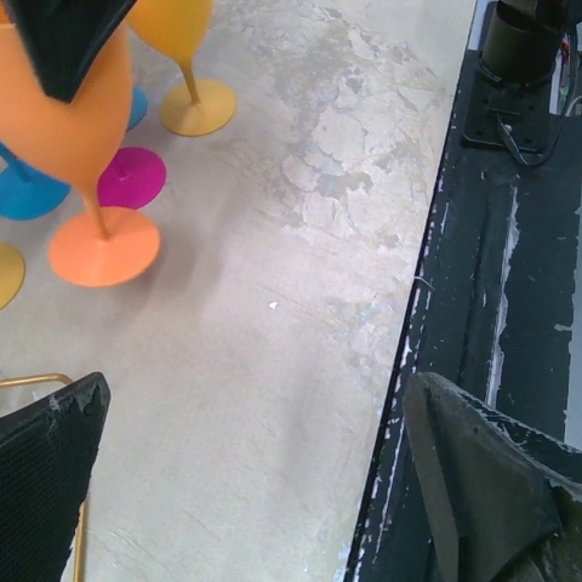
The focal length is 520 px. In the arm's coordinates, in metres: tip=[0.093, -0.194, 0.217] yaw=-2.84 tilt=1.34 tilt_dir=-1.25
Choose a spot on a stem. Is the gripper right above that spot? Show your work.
Stem: at (184, 66)
Spot straight below the gripper: (305, 497)
Offset right in the picture ≈ -0.097 m
Offset up in the picture ≈ 0.341 m
Picture right, in the arm's axes = (cos(yaw), sin(yaw)) = (cos(-2.84), sin(-2.84)) = (-0.955, -0.297)
Picture up, in the arm's axes = (-sin(yaw), cos(yaw)) = (0.297, -0.955)
Move = offset right × picture right + offset up × picture up = -0.097 × (-0.955, -0.297) + 0.341 × (0.297, -0.955) = (0.194, -0.297) m
Goal = tip + move = (0.093, -0.194) + (0.194, -0.297) = (0.287, -0.491) m
Length of the move = √(0.194² + (-0.297)²) = 0.355 m
Lined up (within 0.02 m)? 0.355 ≥ 0.02, so no
